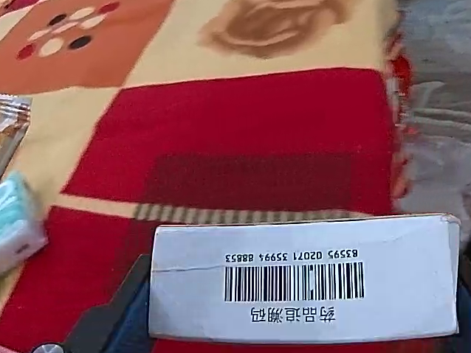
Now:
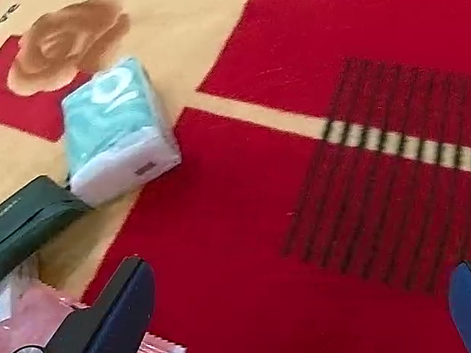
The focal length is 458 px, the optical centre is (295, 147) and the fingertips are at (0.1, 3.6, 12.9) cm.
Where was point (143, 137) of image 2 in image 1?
[17, 227]
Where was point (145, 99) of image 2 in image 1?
[21, 202]
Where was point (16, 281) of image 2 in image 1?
out of view
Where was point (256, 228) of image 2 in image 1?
[91, 282]
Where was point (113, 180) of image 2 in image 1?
[3, 258]
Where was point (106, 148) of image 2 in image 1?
out of view
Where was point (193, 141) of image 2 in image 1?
[55, 228]
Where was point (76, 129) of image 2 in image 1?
out of view
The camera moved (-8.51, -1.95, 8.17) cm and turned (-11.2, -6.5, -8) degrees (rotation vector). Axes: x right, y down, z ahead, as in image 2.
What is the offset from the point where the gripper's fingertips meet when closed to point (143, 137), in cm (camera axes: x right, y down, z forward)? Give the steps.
Match in image 1: (17, 227)
Lens distortion: too large to triangulate
Depth by eye ≈ 19.9 cm
Right of the camera ≈ -6.9 cm
Down from the camera ≈ -0.5 cm
Offset = (right, down, depth) - fingertips = (-6.9, -0.5, 19.9) - (0.1, 3.6, 12.9) = (-7.0, -4.1, 7.0) cm
Would closing now pinch that exact spot? no
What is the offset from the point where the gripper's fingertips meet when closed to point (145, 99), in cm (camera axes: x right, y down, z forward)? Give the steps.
Match in image 1: (21, 202)
Lens distortion: too large to triangulate
Depth by eye ≈ 21.7 cm
Right of the camera ≈ -7.4 cm
Down from the camera ≈ -2.3 cm
Offset = (right, down, depth) - fingertips = (-7.4, -2.3, 21.7) - (0.1, 3.6, 12.9) = (-7.5, -5.9, 8.8) cm
Would closing now pinch that exact spot? no
